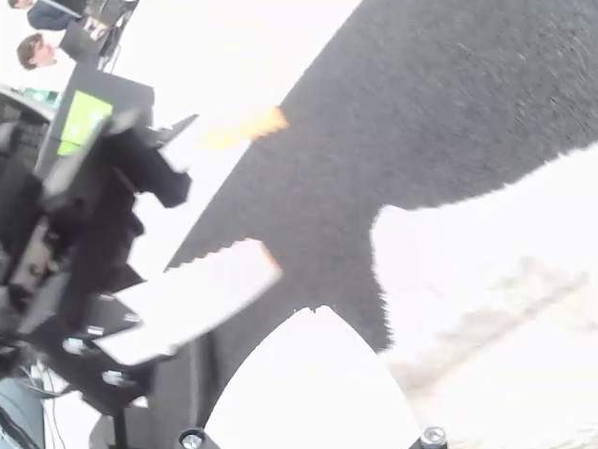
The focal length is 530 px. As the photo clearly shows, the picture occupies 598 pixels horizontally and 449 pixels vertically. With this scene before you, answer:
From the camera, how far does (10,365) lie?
9.87 inches

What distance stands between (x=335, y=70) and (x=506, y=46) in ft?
0.441

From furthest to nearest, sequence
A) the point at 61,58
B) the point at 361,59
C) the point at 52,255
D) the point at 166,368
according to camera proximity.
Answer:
the point at 61,58, the point at 166,368, the point at 361,59, the point at 52,255

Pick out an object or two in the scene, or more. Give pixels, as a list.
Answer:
- pale towel [500,292]

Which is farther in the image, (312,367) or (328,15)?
(328,15)

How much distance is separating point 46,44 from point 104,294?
2.998 m

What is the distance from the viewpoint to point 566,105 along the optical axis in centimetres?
16.9

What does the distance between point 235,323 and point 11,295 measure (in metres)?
0.176

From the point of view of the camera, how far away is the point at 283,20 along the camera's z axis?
42.1 centimetres

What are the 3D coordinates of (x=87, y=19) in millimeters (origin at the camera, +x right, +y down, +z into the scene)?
(-1085, -1056, 2284)

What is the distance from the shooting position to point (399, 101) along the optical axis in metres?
0.255

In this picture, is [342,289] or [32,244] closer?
[32,244]

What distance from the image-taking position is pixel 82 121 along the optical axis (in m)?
0.668

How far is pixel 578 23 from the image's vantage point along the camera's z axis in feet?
0.558

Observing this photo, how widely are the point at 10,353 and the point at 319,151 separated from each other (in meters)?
0.216

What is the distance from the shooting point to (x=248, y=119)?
23.3 cm

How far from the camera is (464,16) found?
0.755 feet

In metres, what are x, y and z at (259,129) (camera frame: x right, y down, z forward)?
(-0.018, -0.043, 0.234)
